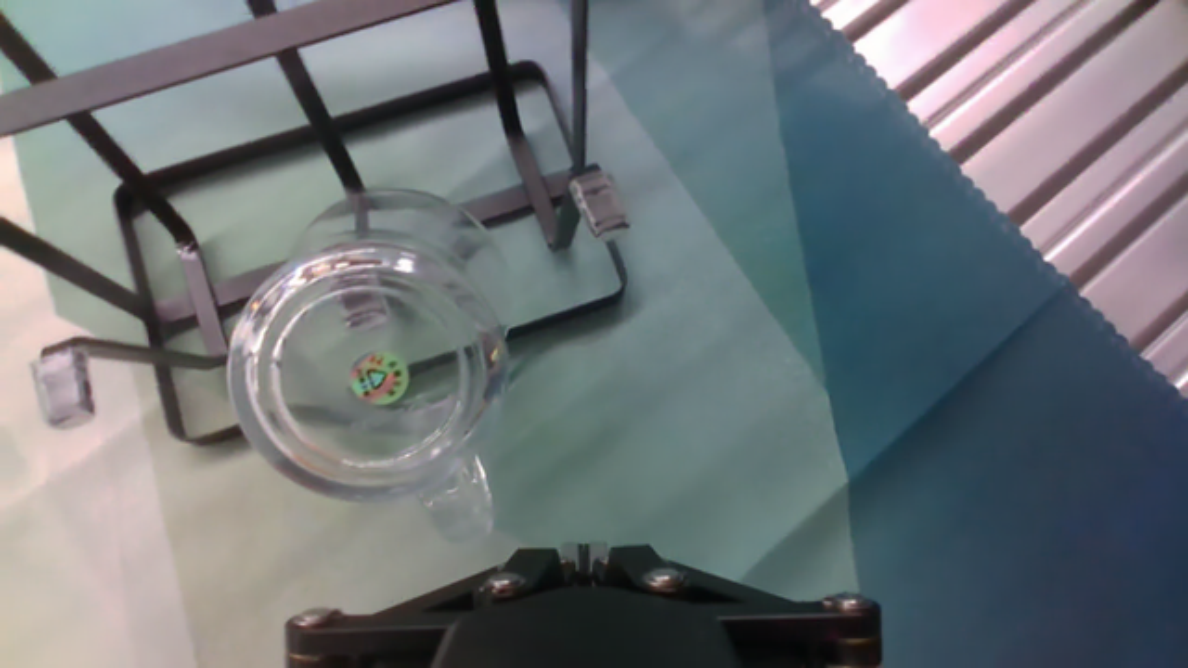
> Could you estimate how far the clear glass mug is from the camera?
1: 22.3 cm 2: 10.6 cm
1
